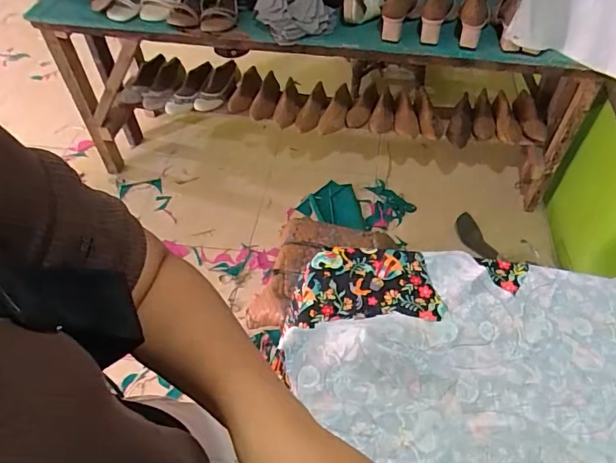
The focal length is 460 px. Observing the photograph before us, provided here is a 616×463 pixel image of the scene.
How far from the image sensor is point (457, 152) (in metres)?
1.720

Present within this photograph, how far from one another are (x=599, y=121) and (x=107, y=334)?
51.95 inches

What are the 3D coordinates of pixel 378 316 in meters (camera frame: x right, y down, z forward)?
(0.095, 0.112, 0.602)

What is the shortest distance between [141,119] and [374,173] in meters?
0.960

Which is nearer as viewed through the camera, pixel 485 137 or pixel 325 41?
pixel 325 41

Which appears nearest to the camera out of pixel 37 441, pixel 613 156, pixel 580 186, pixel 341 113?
pixel 37 441

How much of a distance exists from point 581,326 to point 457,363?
0.184m

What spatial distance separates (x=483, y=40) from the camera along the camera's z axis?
3.765 ft

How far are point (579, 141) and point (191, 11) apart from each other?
1.125m

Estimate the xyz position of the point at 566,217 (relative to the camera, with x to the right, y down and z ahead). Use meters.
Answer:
(0.800, -0.044, 1.343)

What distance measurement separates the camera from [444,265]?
64.8cm

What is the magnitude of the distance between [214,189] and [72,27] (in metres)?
0.654

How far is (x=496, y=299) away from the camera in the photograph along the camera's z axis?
0.615 metres

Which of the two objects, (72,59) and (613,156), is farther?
(72,59)

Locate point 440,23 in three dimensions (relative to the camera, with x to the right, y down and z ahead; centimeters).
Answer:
(33.7, -52.6, 114.3)

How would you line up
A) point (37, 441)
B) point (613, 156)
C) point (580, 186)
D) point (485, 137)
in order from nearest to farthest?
point (37, 441) < point (613, 156) < point (580, 186) < point (485, 137)

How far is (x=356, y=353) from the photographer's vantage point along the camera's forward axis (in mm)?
561

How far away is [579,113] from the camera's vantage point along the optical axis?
1.221m

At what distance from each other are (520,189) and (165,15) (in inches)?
48.72

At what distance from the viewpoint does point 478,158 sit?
5.548 feet

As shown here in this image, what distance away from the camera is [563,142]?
4.288 ft

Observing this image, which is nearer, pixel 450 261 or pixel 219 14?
pixel 450 261

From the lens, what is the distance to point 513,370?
0.556 meters
